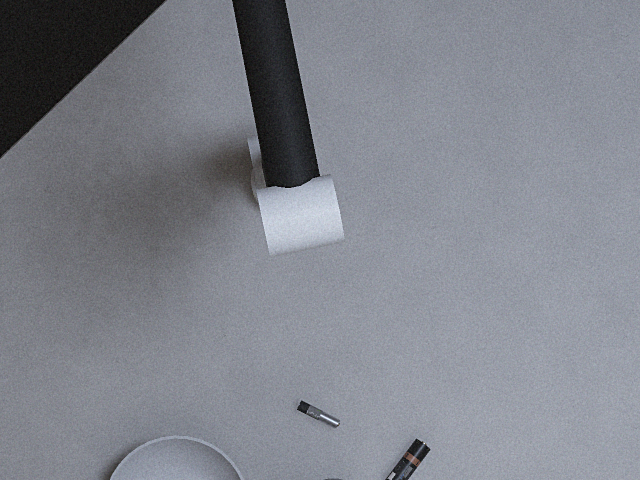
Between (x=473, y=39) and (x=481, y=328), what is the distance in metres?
0.304

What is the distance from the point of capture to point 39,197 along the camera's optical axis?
1.766 meters

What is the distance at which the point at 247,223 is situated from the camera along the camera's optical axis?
176.0 cm

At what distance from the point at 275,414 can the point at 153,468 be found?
13.4 centimetres

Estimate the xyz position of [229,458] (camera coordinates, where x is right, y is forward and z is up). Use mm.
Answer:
(-89, 1683, -215)

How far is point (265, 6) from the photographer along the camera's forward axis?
4.311 feet

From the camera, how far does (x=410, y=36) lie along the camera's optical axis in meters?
1.790

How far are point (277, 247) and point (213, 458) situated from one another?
0.483m

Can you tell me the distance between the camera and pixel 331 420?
1.718 meters

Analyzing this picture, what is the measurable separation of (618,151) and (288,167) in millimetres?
595

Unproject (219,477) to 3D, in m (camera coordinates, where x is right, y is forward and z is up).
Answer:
(-0.100, 1.706, -0.237)

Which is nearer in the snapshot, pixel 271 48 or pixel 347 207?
pixel 271 48

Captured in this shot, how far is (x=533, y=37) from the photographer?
70.43 inches

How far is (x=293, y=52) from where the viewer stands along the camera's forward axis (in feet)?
4.318

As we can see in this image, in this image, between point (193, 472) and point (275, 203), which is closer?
point (275, 203)

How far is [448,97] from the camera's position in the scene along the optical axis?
178.0 centimetres

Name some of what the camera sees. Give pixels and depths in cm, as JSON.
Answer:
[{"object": "battery", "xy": [409, 461], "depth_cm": 170.3}]
